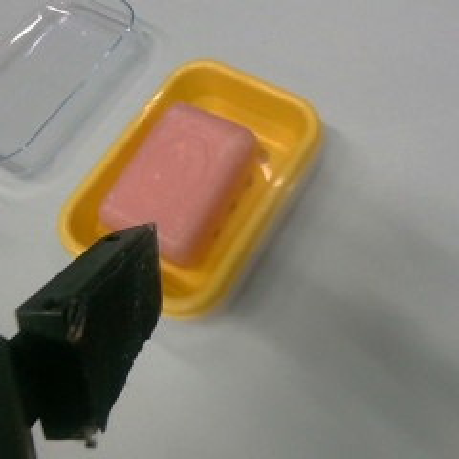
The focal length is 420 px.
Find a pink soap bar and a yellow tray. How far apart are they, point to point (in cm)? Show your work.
Pink soap bar: at (182, 178), depth ≈ 19.8 cm
Yellow tray: at (207, 85), depth ≈ 23.6 cm
Difference across the image ≈ 5.8 cm
Depth difference = 23.6 - 19.8 = 3.8 cm
Straight-line distance = √(difference across the image² + depth difference²) = √(5.8² + 3.8²) = 6.9 cm
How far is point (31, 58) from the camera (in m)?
0.286
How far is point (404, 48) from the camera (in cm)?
27.2
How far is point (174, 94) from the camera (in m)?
0.232
